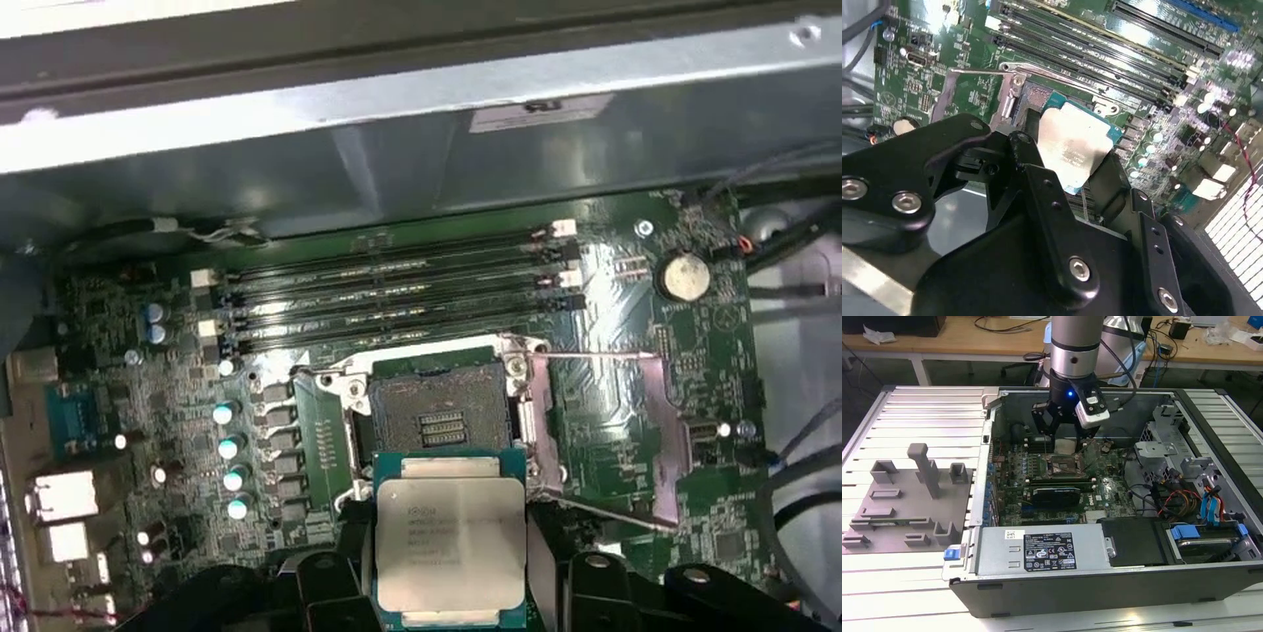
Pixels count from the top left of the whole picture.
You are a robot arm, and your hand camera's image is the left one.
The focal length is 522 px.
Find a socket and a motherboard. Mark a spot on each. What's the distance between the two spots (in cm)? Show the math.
Socket: at (441, 423), depth ≈ 22.8 cm
Motherboard: at (171, 396), depth ≈ 22.8 cm
Difference in the image plane ≈ 11.9 cm
Depth difference = 22.8 - 22.8 = 0.0 cm
Straight-line distance = sqrt(difference in the image plane^2 + depth difference^2) = sqrt(11.9^2 + 0.0^2) = 11.9 cm
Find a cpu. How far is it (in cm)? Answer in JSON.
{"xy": [449, 547], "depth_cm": 14.4}
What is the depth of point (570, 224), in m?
0.21
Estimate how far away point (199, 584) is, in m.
0.10
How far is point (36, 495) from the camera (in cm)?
19.7
